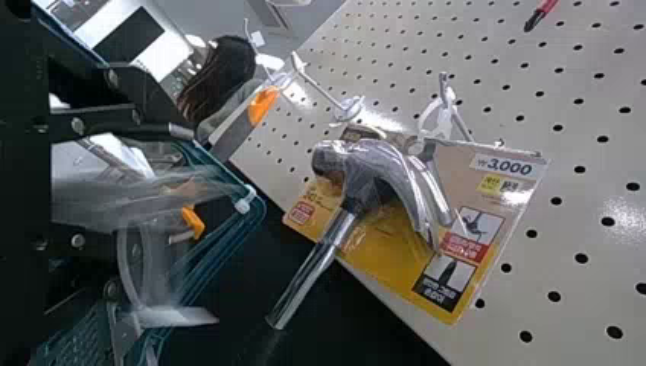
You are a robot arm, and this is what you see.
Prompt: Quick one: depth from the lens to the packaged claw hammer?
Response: The estimated depth of the packaged claw hammer from the camera is 163 millimetres.

